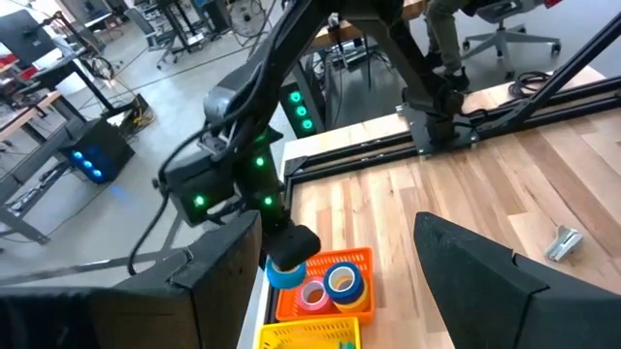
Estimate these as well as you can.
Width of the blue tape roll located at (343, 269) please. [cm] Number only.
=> 6
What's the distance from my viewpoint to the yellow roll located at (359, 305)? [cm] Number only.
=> 48
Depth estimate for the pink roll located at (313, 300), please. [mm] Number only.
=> 521
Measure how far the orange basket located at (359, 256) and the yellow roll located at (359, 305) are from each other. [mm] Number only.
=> 80
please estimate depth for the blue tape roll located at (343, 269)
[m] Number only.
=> 0.51
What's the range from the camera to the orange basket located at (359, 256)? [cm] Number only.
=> 52
